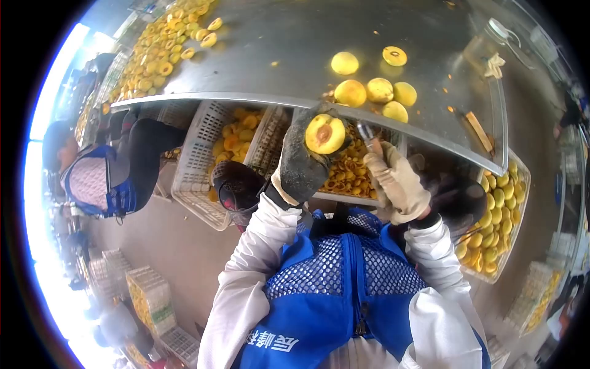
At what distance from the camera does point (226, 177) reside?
0.452 metres

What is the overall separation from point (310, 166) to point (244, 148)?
51.3 cm

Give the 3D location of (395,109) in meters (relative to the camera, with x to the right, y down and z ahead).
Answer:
(0.186, -0.184, 0.370)

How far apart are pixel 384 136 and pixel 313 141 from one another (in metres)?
0.581

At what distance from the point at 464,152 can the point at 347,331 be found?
0.415 metres

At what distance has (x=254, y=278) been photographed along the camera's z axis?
0.898 feet

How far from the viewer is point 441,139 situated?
32.4cm

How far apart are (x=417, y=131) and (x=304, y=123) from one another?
0.785ft

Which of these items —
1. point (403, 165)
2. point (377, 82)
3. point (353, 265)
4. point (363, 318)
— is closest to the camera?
point (363, 318)

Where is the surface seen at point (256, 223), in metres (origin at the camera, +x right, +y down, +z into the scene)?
(-0.093, 0.055, 0.301)

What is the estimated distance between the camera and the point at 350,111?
0.358m

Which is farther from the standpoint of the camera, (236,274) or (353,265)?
(236,274)

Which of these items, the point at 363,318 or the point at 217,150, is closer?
the point at 363,318

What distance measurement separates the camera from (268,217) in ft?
0.979

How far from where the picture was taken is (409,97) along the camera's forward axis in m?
0.365

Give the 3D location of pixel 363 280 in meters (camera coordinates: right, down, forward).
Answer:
(0.062, 0.110, 0.208)

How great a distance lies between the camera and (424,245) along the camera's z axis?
0.268 meters

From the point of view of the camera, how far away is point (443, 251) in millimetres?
250

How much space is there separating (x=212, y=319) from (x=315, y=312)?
0.143 m

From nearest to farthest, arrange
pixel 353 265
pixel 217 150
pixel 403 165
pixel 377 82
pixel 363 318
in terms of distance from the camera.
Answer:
pixel 363 318 → pixel 353 265 → pixel 403 165 → pixel 377 82 → pixel 217 150

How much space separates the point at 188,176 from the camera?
2.384 ft

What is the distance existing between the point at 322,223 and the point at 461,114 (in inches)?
18.35
